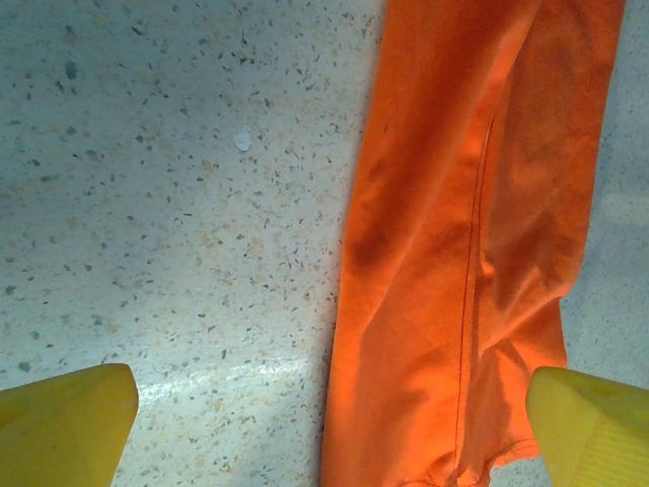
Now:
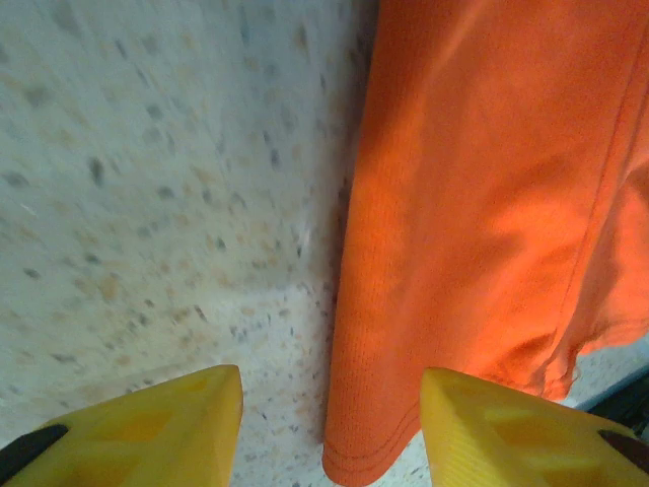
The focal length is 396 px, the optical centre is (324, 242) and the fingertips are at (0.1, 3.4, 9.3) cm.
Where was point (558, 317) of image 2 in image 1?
[455, 441]
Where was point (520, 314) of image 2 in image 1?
[432, 438]
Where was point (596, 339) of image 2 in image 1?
[506, 453]
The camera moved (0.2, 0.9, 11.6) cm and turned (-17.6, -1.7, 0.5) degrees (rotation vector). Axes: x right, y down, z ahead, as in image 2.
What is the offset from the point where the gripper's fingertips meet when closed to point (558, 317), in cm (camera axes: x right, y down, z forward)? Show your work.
Same point in image 1: (455, 441)
Lens distortion: small
Without the rotation = (455, 441) rotated by (17.6, 1.7, -0.5) degrees = (456, 305)
Disparity in x = 456 - 558 = -102 px
Pixels from centre = 456 - 324 = 132 px
Depth = (focal length * move right - pixels from centre * move ahead) / disparity = (396 * 0.2 - 132 * 11.6) / (-102) = (79.2 - 1531.2) / (-102) = -1452 / (-102) = 14.2 cm
Right of the camera = (x - centre x) * depth / focal length = (558 - 324) * 14.2 / 396 = 8.4 cm
Down from the camera = (y - centre y) * depth / focal length = (317 - 242) * 14.2 / 396 = 2.7 cm
From the fingertips = (right, down, depth) - fingertips = (8.4, 2.7, 14.2) - (0.1, 3.4, 9.3) = (8.3, -0.7, 4.9) cm
Between the fingers? no
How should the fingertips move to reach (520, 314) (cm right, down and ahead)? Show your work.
Same point in image 1: (432, 438)
Lens distortion: small
Without the rotation = (432, 438) rotated by (17.6, 1.7, -0.5) degrees = (435, 303)
Disparity in x = 435 - 520 = -85 px
Pixels from centre = 435 - 324 = 111 px
Depth = (focal length * move right - pixels from centre * move ahead) / disparity = (396 * 0.2 - 111 * 11.6) / (-85) = (79.2 - 1287.6) / (-85) = -1208.4 / (-85) = 14.2 cm
Right of the camera = (x - centre x) * depth / focal length = (520 - 324) * 14.2 / 396 = 7.0 cm
Down from the camera = (y - centre y) * depth / focal length = (314 - 242) * 14.2 / 396 = 2.6 cm
From the fingertips = (right, down, depth) - fingertips = (7.0, 2.6, 14.2) - (0.1, 3.4, 9.3) = (6.9, -0.8, 4.9) cm
Between the fingers? no
